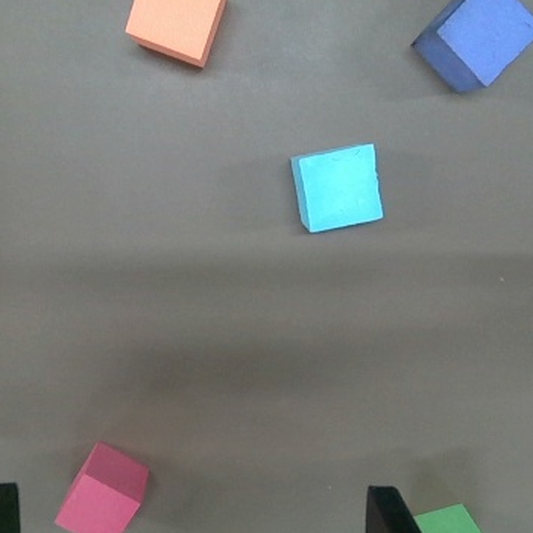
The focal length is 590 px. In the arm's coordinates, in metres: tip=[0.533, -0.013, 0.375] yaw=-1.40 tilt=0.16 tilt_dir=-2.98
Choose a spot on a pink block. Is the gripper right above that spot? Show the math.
Pink block: at (104, 497)
Spot straight below the gripper: (221, 240)
Error right in the image: about -0.111 m
Error up in the image: about -0.219 m
Image right, in the arm's axes = (cos(yaw), sin(yaw)) = (cos(-1.40), sin(-1.40)) = (0.170, -0.985)
Image up, in the arm's axes = (-sin(yaw), cos(yaw)) = (0.985, 0.170)
Move = error right * image right + error up * image up = -0.111 * (0.170, -0.985) + (-0.219) * (0.985, 0.170) = (-0.235, 0.072) m
New position = tip + move = (0.533, -0.013) + (-0.235, 0.072) = (0.298, 0.059) m
Length of the move = sqrt((-0.235)^2 + 0.072^2) = 0.246 m
Lined up (within 0.02 m)? 0.246 >= 0.02, so no
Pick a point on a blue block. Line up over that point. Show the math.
Blue block: at (486, 28)
Spot straight below the gripper: (221, 240)
Error right in the image: about 0.205 m
Error up in the image: about 0.169 m
Image right, in the arm's axes = (cos(yaw), sin(yaw)) = (cos(-1.40), sin(-1.40)) = (0.170, -0.985)
Image up, in the arm's axes = (-sin(yaw), cos(yaw)) = (0.985, 0.170)
Move = error right * image right + error up * image up = 0.205 * (0.170, -0.985) + 0.169 * (0.985, 0.170) = (0.201, -0.173) m
New position = tip + move = (0.533, -0.013) + (0.201, -0.173) = (0.734, -0.186) m
Length of the move = sqrt(0.201^2 + (-0.173)^2) = 0.265 m
Lined up already (within 0.02 m)? 0.265 >= 0.02, so no
